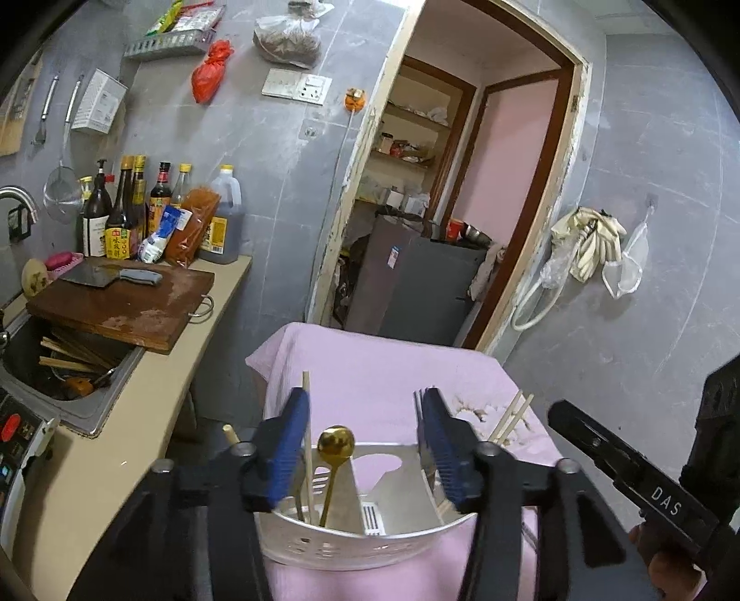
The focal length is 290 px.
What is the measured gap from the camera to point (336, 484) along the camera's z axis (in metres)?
0.184

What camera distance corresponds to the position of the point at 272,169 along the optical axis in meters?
0.647

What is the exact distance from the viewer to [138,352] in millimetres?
313

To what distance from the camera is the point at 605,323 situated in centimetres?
68.9

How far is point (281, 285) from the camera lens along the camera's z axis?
2.699 ft

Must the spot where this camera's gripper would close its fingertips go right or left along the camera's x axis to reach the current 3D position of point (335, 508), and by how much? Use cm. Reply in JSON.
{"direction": "left", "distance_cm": 2.3}

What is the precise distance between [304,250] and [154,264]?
42.1 cm

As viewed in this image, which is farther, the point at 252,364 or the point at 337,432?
the point at 252,364

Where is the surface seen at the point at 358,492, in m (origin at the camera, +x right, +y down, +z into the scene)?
(-0.005, 0.112, 0.164)

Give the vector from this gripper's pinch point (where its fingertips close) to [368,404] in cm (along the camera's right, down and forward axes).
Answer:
(0.4, 8.6, 27.7)

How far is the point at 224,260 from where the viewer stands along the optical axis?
655mm

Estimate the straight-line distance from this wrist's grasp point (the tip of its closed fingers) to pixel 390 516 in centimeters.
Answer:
18.9

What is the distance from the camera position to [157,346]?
1.077ft

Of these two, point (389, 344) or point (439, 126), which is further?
point (439, 126)

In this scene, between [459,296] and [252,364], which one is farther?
[459,296]

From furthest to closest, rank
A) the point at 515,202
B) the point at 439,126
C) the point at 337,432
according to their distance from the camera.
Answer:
the point at 439,126
the point at 515,202
the point at 337,432

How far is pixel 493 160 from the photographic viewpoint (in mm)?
1414

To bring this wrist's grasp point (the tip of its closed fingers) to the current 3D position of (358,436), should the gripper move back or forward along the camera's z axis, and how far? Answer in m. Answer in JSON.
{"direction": "forward", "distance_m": 0.219}

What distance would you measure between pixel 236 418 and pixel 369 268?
1043 millimetres

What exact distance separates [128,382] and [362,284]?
145.7cm

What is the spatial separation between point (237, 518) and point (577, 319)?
1089 millimetres

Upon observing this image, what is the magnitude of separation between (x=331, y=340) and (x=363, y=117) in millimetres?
596

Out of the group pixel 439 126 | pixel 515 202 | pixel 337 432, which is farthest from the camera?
pixel 439 126

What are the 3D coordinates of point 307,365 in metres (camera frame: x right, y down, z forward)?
(-0.090, 0.068, 0.434)

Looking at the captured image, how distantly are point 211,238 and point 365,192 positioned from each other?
1519 mm

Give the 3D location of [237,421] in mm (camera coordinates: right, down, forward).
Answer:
(-538, 416, 1064)

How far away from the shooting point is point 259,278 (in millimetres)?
795
